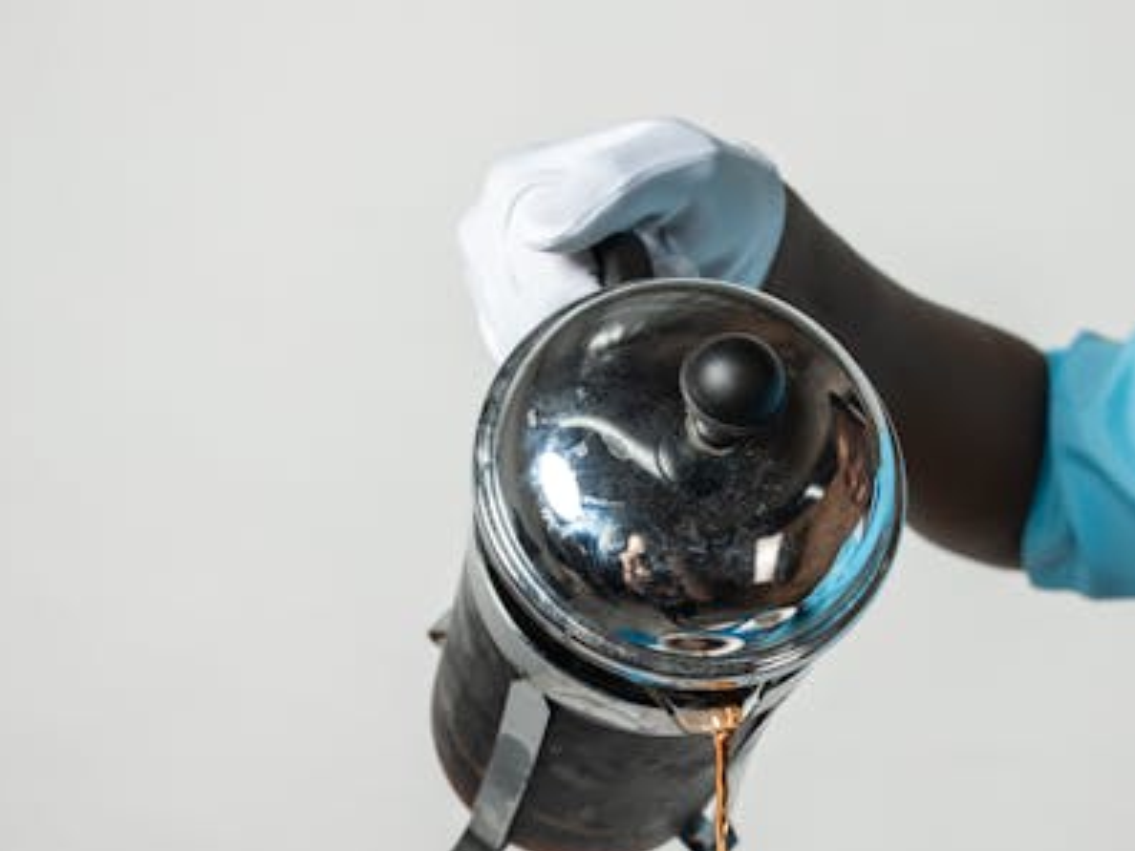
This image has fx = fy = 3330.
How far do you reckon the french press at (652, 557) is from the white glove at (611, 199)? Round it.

18 cm

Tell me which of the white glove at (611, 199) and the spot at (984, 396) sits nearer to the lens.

The white glove at (611, 199)

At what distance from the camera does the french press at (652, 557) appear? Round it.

83 cm

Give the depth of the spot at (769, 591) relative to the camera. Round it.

84 cm

